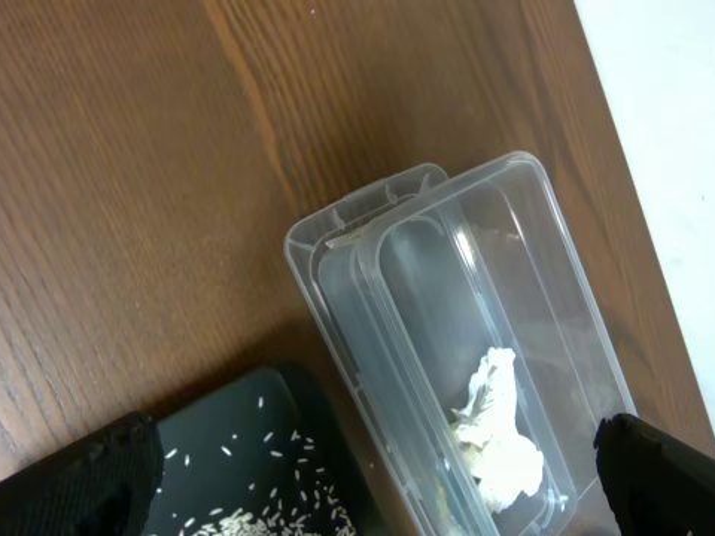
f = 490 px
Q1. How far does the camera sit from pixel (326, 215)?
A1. 334 mm or so.

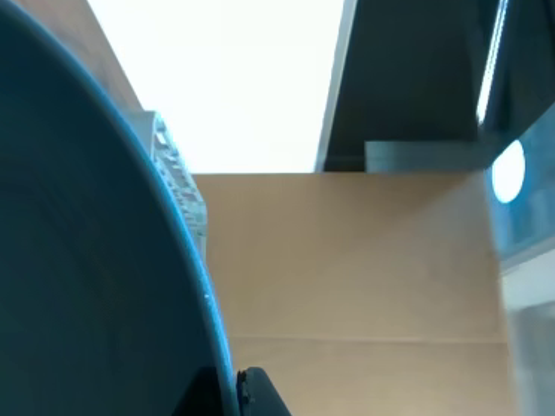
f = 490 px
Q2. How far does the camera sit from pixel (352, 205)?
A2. 1262 mm or so.

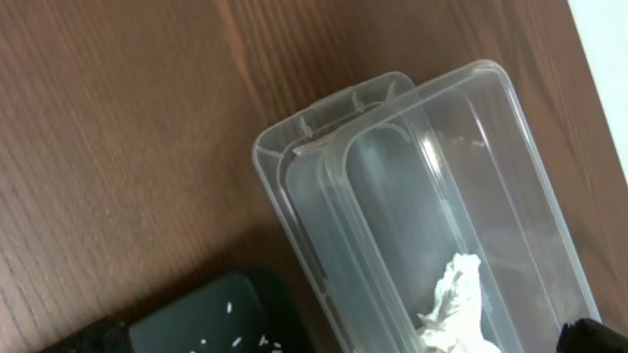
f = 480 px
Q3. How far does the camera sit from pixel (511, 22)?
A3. 428 mm or so.

